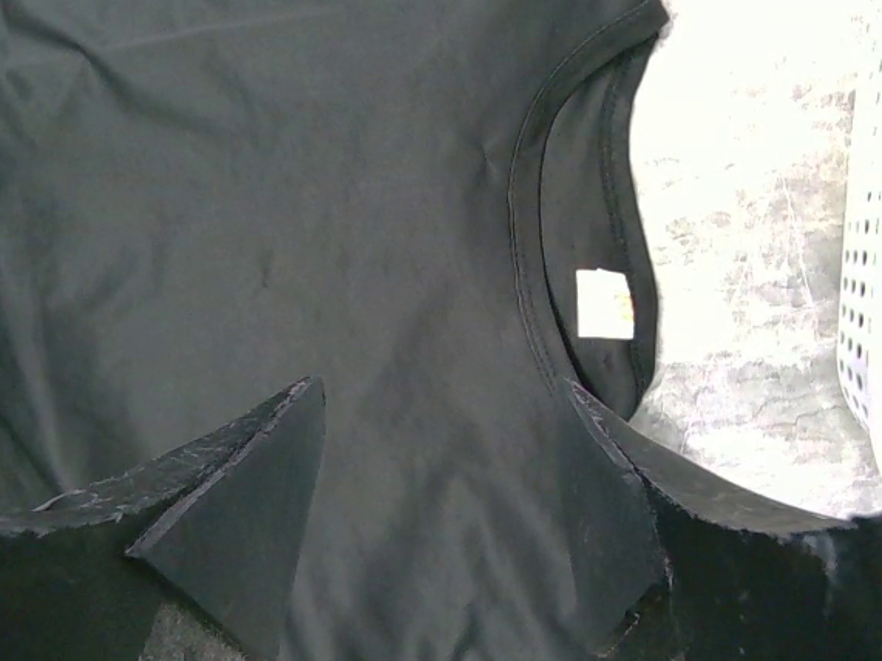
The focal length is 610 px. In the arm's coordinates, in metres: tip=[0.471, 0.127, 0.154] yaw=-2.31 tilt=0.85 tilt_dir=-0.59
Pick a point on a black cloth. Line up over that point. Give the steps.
Black cloth: at (247, 173)
Where the gripper would land: (501, 346)
Offset right in the image ≈ -0.125 m
Offset up in the image ≈ 0.085 m
Image right, in the arm's axes = (cos(yaw), sin(yaw)) = (cos(-2.31), sin(-2.31)) = (-0.674, -0.739)
Image up, in the arm's axes = (-sin(yaw), cos(yaw)) = (0.739, -0.674)
Move = offset right × image right + offset up × image up = -0.125 × (-0.674, -0.739) + 0.085 × (0.739, -0.674) = (0.147, 0.035) m
Goal = tip + move = (0.471, 0.127) + (0.147, 0.035) = (0.618, 0.162) m
Distance to move = √(0.147² + 0.035²) = 0.151 m
Already lined up (within 0.02 m)? 0.151 ≥ 0.02, so no
